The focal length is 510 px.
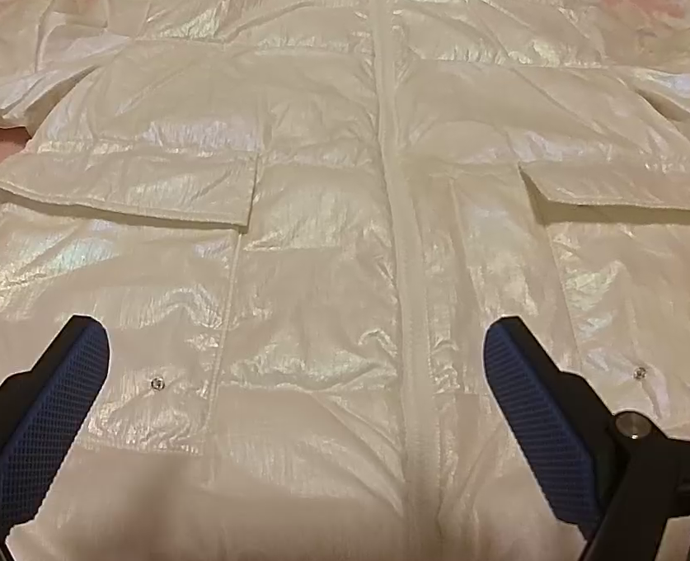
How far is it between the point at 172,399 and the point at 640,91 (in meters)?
0.500

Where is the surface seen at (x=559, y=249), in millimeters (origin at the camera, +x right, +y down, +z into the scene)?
(155, -17, 347)

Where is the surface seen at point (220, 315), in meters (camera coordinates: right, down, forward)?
(-0.076, 0.023, 0.309)

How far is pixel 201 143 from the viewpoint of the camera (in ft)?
1.174

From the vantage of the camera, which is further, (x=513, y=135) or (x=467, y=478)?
(x=513, y=135)

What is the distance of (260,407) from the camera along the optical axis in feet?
0.941

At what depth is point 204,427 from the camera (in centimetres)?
27.5

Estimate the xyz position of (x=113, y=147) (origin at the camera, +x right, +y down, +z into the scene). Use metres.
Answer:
(-0.175, -0.096, 0.349)

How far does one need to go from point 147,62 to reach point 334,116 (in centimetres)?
17.1

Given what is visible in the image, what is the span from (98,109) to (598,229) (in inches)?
16.21

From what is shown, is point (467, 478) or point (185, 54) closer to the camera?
point (467, 478)

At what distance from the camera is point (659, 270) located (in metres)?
0.350

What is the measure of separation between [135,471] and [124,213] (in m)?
0.175

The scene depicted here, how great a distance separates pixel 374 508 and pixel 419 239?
17.3 cm

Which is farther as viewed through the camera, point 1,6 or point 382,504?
point 1,6

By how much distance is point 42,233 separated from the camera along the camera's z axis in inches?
12.56

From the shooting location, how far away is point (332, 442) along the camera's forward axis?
282 millimetres

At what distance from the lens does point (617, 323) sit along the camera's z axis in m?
0.324

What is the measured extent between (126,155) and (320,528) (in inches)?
11.27

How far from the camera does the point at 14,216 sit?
1.053 feet

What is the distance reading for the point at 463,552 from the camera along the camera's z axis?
25.0cm
